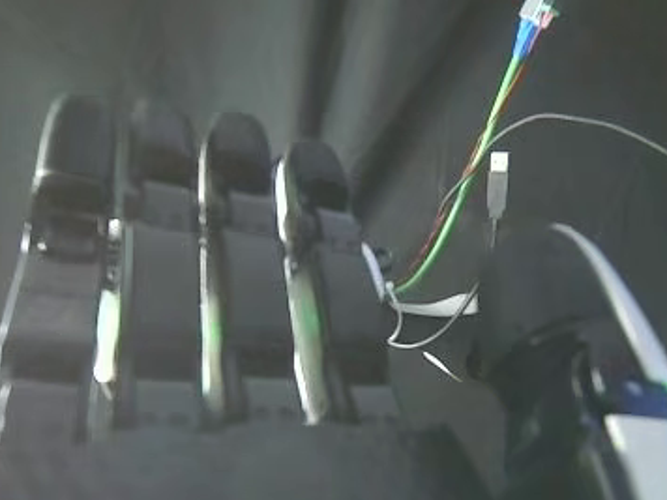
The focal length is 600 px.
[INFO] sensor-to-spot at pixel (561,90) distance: 890 mm
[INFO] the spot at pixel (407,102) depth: 823 mm
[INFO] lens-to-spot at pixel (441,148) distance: 851 mm
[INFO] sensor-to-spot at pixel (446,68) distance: 815 mm
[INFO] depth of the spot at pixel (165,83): 780 mm
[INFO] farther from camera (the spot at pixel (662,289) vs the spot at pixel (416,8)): the spot at pixel (662,289)
